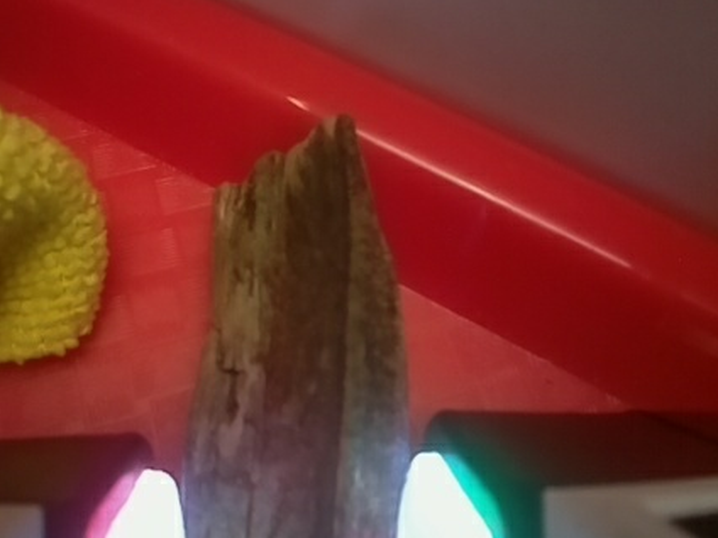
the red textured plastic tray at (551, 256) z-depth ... 3.2 inches
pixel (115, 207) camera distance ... 3.3 inches
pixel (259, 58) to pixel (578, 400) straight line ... 2.8 inches
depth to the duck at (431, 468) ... duck not found
